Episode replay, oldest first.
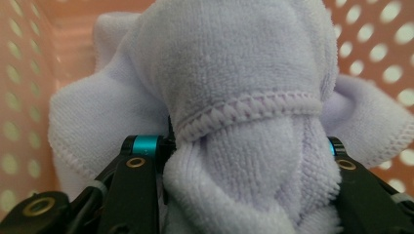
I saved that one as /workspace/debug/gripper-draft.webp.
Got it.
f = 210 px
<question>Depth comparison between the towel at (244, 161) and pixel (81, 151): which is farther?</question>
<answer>pixel (81, 151)</answer>
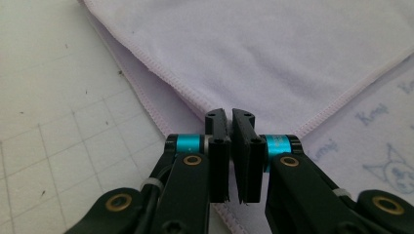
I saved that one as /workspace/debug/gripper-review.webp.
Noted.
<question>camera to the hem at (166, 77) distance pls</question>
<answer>14.5 cm</answer>
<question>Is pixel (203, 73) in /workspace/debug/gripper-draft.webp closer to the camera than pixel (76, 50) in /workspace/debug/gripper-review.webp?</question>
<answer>yep</answer>
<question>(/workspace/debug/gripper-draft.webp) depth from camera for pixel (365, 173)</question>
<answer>6.8 cm</answer>
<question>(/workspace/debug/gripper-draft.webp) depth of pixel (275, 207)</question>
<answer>5.6 cm</answer>
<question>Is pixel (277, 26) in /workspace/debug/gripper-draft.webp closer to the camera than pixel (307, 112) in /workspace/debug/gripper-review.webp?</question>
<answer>yep</answer>
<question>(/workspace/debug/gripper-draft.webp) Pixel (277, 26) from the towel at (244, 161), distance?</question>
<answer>4.1 cm</answer>
